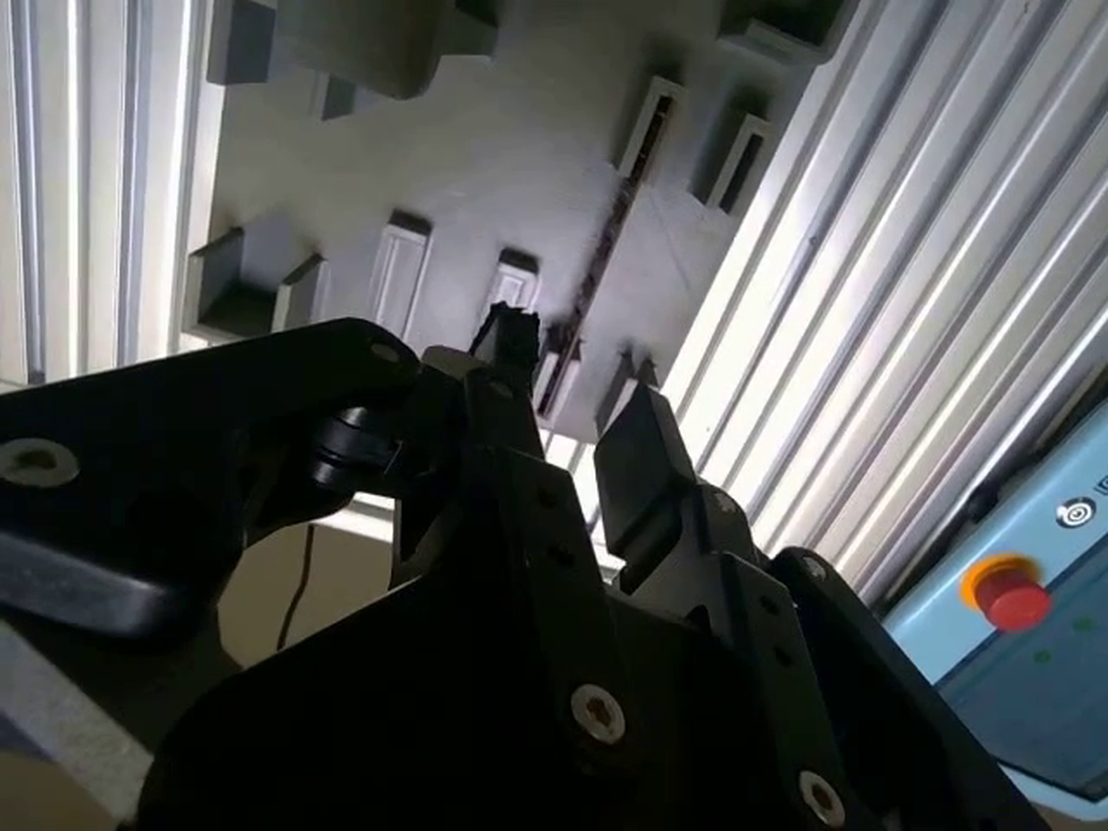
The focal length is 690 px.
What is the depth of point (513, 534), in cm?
7.9
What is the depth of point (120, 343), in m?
0.312
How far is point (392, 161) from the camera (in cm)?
26.8
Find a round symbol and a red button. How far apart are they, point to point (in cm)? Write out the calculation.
Round symbol: at (1075, 511), depth ≈ 31.9 cm
Red button: at (1013, 601), depth ≈ 32.3 cm
Offset in the image plane ≈ 5.1 cm
Depth offset = 32.3 - 31.9 = 0.4 cm
Distance = √(offset in the image plane² + depth offset²) = √(5.1² + 0.4²) = 5.1 cm
